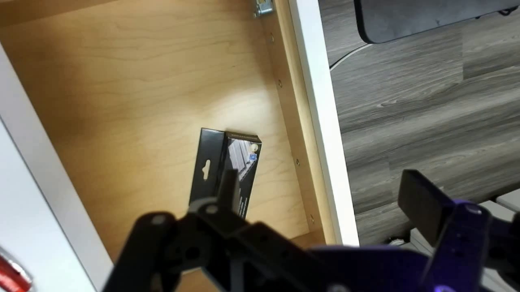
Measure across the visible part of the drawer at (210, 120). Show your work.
Real size: about 25.3 cm
Edges: (11, 133), (336, 113)
Size in the image = sqrt((336 - 11)^2 + (133 - 113)^2) = 326 px
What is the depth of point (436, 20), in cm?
34.6
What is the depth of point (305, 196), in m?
0.398
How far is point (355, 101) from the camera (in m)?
1.163
